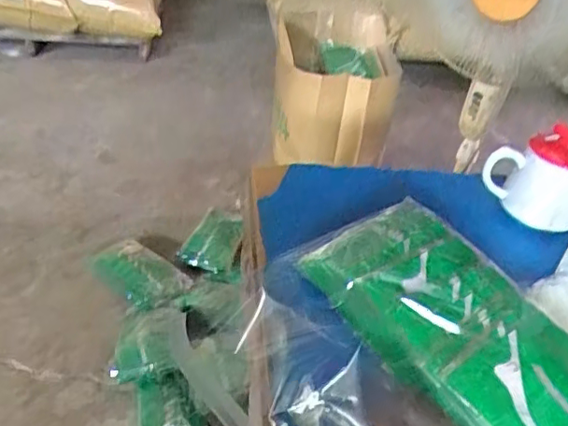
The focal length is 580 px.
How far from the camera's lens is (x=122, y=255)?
1.485 m

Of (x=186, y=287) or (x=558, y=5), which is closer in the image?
(x=558, y=5)

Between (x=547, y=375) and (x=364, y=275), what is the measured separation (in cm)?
16.8

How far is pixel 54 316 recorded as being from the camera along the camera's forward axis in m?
1.308

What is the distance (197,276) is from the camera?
4.862 ft

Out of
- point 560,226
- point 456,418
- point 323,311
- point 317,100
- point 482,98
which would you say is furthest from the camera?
point 482,98

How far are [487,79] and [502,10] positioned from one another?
16.6 cm

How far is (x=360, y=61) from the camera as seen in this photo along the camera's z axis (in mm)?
1176

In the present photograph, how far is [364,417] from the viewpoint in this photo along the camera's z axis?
1.567 ft

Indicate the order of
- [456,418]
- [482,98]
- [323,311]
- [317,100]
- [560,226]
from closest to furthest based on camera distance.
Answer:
[456,418]
[323,311]
[560,226]
[317,100]
[482,98]

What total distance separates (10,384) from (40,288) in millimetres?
222

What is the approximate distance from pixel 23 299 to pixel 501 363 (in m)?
1.186

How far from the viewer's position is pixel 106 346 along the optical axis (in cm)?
127.0

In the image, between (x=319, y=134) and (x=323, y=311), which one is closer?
(x=323, y=311)

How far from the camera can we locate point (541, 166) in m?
0.634

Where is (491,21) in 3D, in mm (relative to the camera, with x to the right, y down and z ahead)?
(365, -335, 1024)

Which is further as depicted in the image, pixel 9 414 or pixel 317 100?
pixel 9 414

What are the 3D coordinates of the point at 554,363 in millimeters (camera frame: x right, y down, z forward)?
(222, 124, 480)

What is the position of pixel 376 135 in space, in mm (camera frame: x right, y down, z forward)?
(188, -158, 1192)

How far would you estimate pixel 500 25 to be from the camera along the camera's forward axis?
1.029 m

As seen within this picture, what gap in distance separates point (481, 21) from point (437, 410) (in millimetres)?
784

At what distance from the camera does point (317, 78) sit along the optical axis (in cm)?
106.8

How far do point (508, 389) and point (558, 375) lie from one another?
5.0 centimetres
